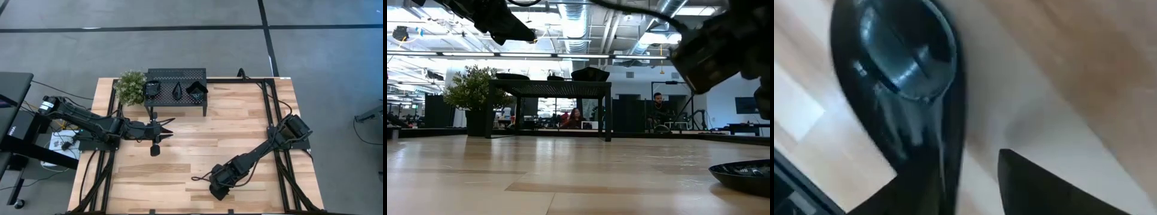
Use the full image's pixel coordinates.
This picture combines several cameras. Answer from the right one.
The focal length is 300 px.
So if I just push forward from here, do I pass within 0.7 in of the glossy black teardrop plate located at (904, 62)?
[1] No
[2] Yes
1
